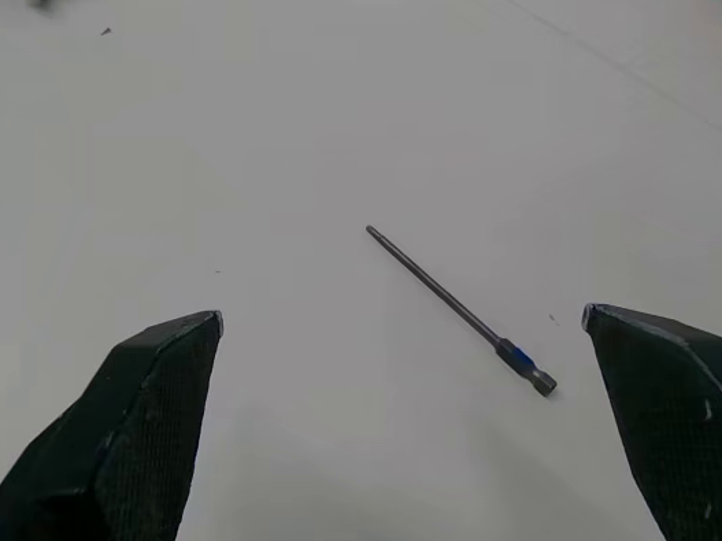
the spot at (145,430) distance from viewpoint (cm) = 7
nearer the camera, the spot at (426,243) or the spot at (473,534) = spot at (473,534)
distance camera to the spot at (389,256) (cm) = 21
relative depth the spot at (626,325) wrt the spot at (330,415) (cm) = -7
